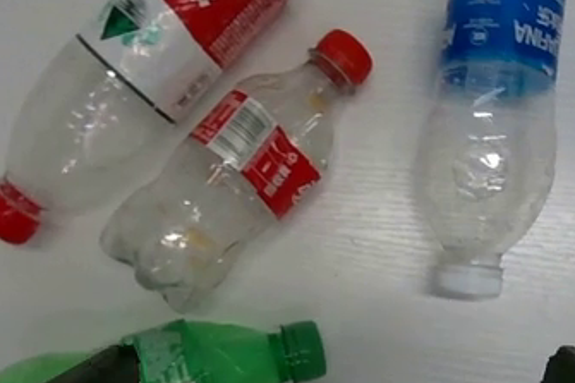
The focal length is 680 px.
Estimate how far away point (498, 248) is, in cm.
34.3
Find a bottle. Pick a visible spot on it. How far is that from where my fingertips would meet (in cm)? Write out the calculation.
Where the fingertips would meet: at (339, 357), depth ≈ 14.9 cm
Bottle: at (254, 157), depth ≈ 30.6 cm
Forward = object depth - fingertip depth = 30.6 - 14.9 = 15.7 cm
Right of the fingertips ≈ -4.1 cm
Down from the fingertips ≈ -6.8 cm
Distance = √(forward² + right² + down²) = √(15.7² + (-4.1)² + (-6.8)²) = 17.6 cm
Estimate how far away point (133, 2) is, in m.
0.30
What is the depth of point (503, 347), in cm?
35.1
